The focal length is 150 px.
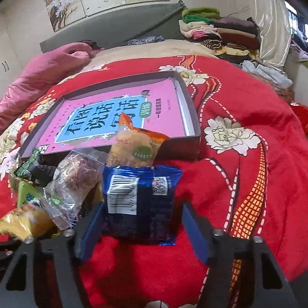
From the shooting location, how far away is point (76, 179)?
0.108 meters

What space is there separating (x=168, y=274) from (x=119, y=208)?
0.072 meters

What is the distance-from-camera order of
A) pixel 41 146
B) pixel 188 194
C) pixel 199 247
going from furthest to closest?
pixel 41 146 → pixel 188 194 → pixel 199 247

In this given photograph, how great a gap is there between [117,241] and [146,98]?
243mm

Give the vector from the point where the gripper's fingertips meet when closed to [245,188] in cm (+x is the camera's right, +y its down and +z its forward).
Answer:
(10.5, -1.3, 0.3)

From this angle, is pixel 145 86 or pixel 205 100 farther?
pixel 145 86

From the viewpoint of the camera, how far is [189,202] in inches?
4.19

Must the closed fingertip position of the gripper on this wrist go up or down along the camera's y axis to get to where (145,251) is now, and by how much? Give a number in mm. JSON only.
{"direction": "down", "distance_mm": 39}

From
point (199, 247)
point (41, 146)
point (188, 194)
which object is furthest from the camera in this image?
point (41, 146)

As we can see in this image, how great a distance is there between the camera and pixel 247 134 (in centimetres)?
18.1

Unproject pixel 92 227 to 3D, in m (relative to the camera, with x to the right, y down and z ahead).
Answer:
(-0.038, 0.045, 0.076)

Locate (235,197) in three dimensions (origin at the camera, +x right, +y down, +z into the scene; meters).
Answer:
(0.083, 0.042, 0.126)

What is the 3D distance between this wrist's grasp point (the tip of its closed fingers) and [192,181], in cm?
5.0

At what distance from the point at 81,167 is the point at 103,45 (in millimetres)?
2137

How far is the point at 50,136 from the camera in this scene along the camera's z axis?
0.245m

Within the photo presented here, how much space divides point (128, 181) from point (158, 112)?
15.5 cm

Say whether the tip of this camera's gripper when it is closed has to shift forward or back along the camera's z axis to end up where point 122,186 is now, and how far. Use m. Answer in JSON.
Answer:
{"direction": "back", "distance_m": 0.027}

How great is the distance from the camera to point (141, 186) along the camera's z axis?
0.098m

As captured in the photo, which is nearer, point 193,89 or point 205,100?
point 205,100

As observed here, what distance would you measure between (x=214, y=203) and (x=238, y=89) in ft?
0.813

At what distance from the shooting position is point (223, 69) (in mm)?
358

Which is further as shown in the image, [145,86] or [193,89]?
[145,86]

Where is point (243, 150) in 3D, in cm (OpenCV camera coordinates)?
(11.2, -0.6, 15.6)

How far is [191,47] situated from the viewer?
784mm

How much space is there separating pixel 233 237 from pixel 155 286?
7.8cm

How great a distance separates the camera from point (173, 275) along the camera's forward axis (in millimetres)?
89

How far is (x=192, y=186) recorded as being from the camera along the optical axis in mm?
130
